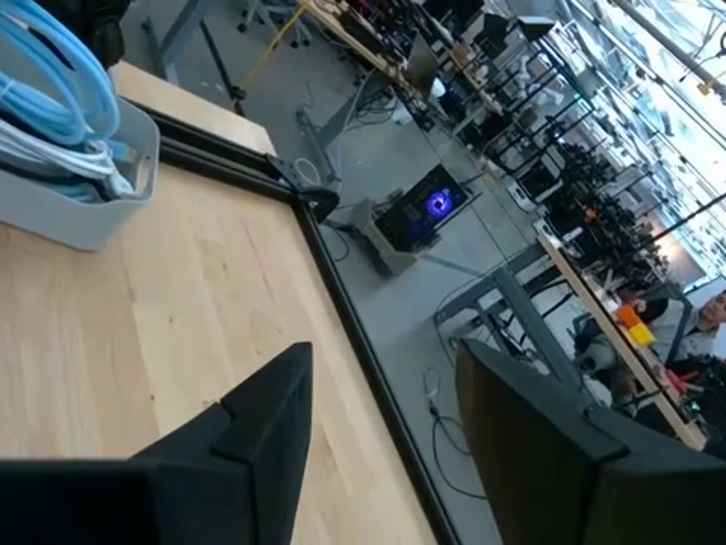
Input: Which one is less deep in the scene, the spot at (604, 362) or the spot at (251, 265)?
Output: the spot at (251, 265)
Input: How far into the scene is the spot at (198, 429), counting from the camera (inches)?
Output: 2.5 inches
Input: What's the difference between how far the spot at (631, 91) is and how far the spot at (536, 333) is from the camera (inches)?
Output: 64.8 inches
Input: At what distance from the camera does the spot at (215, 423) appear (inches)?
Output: 2.6 inches
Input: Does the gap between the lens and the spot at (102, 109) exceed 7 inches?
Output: yes
